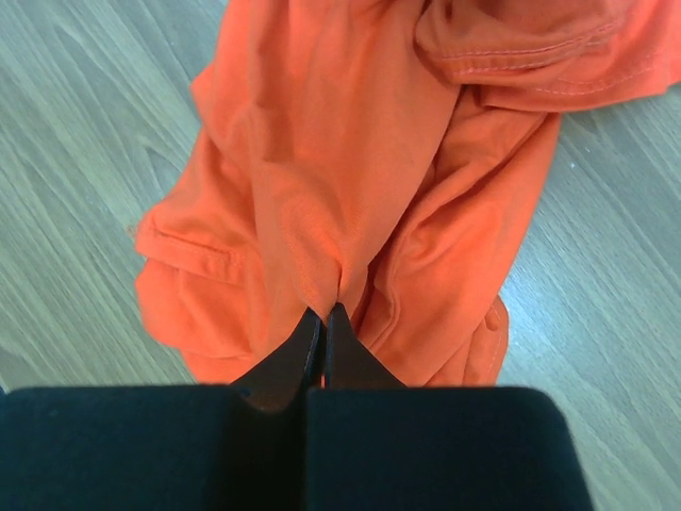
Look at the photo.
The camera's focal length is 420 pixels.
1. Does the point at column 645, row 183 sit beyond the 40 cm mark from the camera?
no
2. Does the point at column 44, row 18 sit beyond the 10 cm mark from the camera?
yes
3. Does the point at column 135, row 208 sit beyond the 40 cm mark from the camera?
no
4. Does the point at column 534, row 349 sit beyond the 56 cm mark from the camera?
no
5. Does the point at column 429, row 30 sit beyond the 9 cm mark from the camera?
yes
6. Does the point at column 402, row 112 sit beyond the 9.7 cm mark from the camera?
yes
